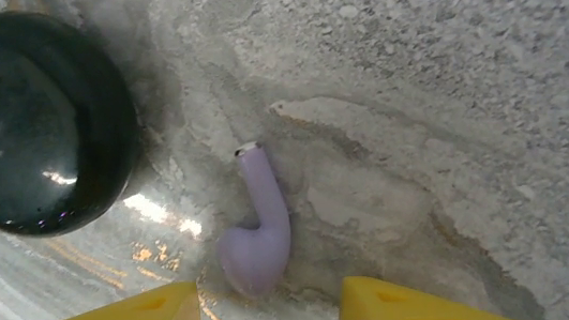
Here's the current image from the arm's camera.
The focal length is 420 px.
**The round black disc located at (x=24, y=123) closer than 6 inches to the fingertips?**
Yes.

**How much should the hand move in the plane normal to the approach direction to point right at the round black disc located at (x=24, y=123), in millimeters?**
Left: 49 millimeters and up: 40 millimeters.

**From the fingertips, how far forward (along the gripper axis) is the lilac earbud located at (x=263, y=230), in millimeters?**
6 millimeters.

